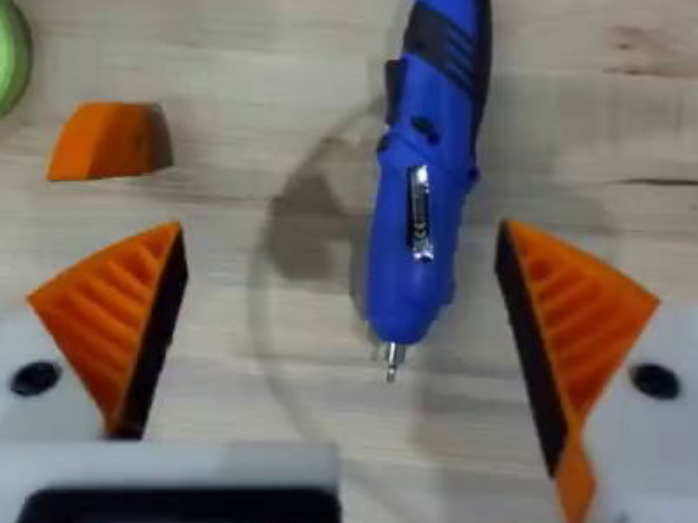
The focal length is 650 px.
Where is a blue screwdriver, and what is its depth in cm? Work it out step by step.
Pixel: (436, 76)
Endpoints: (379, 165), (478, 174)
Apparent size = sqrt((478 - 379)**2 + (174 - 165)**2) = 99 px
Actual size ~ 5.2 cm
Distance from the camera = focal length * actual size / apparent size = 650 * 5.2 / 99 = 34.1 cm
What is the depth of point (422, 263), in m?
0.327
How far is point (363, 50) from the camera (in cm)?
36.4
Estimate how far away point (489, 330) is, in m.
0.373
